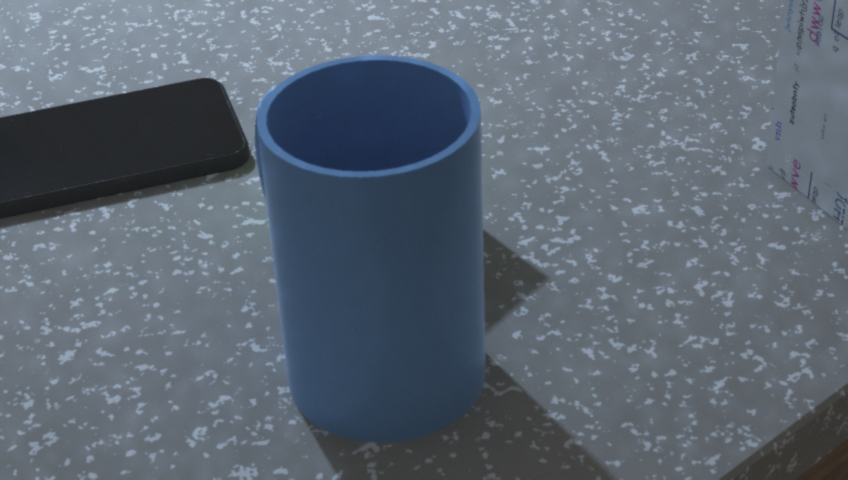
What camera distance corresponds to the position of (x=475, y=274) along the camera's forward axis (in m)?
0.525

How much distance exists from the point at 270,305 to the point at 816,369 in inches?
8.07

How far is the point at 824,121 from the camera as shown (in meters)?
0.619

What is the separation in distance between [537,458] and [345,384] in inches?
2.76

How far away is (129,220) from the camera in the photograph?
0.652 m

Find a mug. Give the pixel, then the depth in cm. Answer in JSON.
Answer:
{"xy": [377, 243], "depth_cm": 49.0}

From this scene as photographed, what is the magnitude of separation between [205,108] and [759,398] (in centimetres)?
28.7

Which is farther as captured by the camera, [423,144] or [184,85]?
[184,85]

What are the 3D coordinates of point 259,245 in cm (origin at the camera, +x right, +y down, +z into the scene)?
(-6.6, 0.2, 63.5)

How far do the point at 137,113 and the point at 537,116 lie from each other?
179 millimetres

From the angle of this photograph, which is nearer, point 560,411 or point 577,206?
point 560,411

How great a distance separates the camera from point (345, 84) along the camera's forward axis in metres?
0.534

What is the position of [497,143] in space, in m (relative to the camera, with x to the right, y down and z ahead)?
(0.032, -0.042, 0.687)

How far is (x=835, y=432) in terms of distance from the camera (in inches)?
22.25

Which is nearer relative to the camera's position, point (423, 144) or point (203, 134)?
point (423, 144)

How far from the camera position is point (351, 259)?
1.623 feet

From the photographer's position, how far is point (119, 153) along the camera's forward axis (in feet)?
2.220

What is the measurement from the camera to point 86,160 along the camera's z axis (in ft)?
2.209
